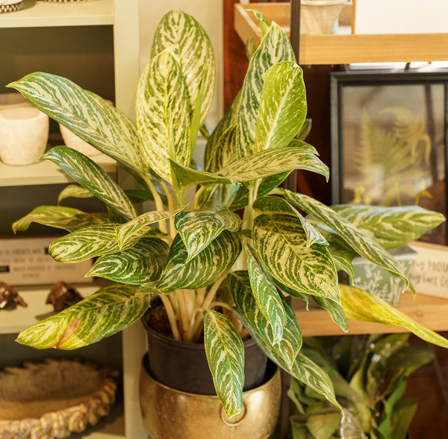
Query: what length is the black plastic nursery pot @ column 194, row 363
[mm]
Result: I'd say 211 mm.
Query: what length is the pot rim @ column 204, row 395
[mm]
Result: I'd say 254 mm.
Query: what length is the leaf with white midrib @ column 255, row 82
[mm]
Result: I'd say 219 mm.
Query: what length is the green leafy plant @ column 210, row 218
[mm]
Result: I'd say 795 mm.
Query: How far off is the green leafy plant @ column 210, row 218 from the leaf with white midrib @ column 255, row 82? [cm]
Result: Best guess: 24.2 cm.
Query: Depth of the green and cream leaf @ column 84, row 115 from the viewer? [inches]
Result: About 51.7 in.
